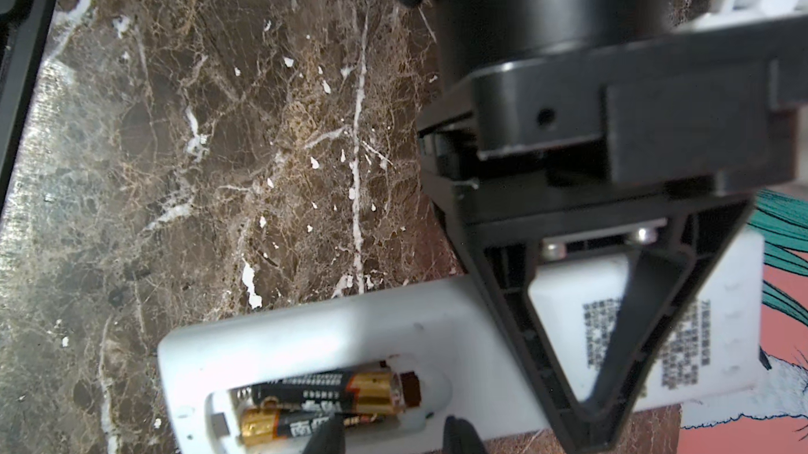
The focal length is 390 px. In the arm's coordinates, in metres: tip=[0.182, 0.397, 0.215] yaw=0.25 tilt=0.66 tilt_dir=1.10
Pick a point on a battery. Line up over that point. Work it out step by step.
Battery: at (266, 423)
Where the gripper would land: (359, 412)
Gap right in the image ≈ -0.023 m
Gap up in the image ≈ -0.004 m
Image right, in the arm's axes = (cos(yaw), sin(yaw)) = (cos(0.25), sin(0.25)) = (0.969, 0.247)
Image up, in the arm's axes = (-sin(yaw), cos(yaw)) = (-0.247, 0.969)
Move = gap right · image right + gap up · image up = -0.023 · (0.969, 0.247) + (-0.004) · (-0.247, 0.969) = (-0.021, -0.010) m
Target = tip + move = (0.182, 0.397) + (-0.021, -0.010) = (0.161, 0.387) m
Distance to move = √((-0.021)² + (-0.010)²) = 0.023 m
Lined up already (within 0.02 m)? 0.023 ≥ 0.02, so no
